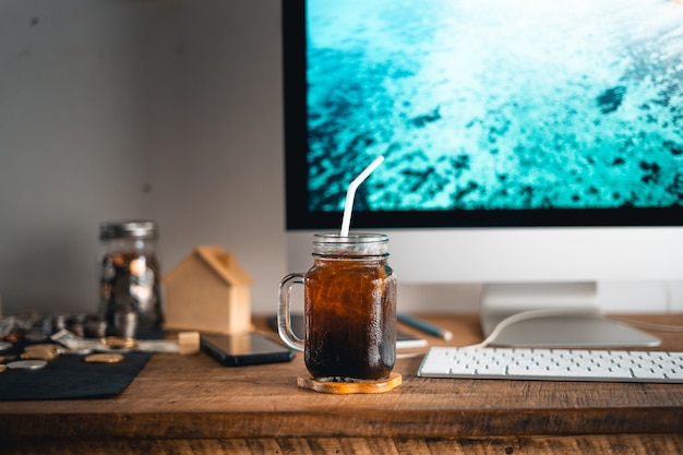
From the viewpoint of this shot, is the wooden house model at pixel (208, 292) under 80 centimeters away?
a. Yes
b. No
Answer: b.
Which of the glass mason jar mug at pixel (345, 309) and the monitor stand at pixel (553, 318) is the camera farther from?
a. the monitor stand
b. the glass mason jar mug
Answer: a.
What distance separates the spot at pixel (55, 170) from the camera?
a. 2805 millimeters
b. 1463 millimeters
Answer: b.
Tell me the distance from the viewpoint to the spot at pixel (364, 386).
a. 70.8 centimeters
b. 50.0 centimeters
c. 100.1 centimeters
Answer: c.
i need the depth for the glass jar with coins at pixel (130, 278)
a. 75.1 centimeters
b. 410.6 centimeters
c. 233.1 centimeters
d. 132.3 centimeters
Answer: d.
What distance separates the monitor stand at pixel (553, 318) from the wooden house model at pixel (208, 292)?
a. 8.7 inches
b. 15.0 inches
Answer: b.
